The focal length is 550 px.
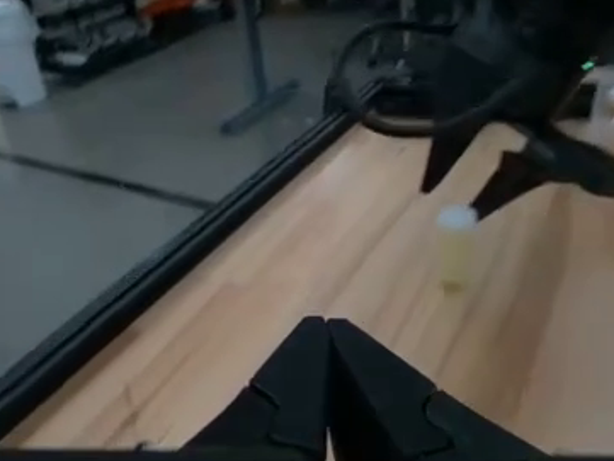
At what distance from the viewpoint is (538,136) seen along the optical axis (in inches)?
14.03

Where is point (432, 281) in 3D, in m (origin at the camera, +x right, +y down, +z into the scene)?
(0.095, 0.039, 0.423)

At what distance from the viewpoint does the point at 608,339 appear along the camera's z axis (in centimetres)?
35.9

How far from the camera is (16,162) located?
9.129 feet

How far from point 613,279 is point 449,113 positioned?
18.0 cm

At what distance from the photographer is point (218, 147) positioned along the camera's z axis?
8.876 ft

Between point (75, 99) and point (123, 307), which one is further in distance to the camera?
point (75, 99)

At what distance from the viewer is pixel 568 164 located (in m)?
0.341

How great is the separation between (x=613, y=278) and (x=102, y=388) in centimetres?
36.9

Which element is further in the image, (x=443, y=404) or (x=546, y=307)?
(x=546, y=307)

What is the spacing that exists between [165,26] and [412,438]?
15.688 feet

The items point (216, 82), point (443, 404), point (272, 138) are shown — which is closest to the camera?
point (443, 404)

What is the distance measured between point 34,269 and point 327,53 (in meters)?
2.532

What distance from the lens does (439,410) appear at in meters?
0.068

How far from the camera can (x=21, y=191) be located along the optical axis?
2496 millimetres

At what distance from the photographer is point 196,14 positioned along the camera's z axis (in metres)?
4.782

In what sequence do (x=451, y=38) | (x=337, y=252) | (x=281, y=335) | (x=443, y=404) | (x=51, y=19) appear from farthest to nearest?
(x=51, y=19) > (x=337, y=252) > (x=281, y=335) > (x=451, y=38) > (x=443, y=404)

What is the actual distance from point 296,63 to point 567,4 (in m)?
3.503

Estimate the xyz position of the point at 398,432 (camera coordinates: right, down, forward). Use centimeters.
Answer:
(1.1, 2.4, 6.3)

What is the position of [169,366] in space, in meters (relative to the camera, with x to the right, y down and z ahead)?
(-0.094, 0.093, 0.368)

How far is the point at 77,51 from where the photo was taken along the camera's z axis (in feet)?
12.691

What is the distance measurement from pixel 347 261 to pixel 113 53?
408.8cm

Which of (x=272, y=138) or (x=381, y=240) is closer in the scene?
(x=381, y=240)
